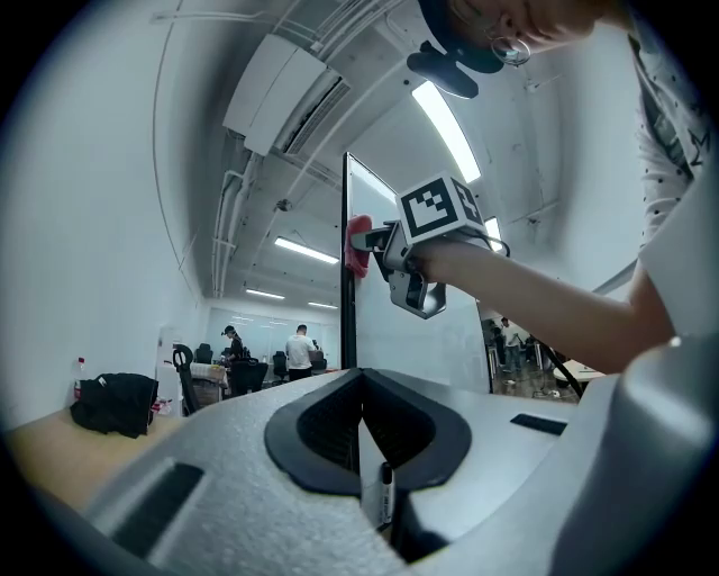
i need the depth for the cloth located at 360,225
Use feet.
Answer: It's 0.9 feet away.
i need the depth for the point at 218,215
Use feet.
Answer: It's 5.8 feet away.
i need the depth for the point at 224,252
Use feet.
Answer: It's 8.4 feet away.
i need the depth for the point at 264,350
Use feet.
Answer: It's 13.8 feet away.
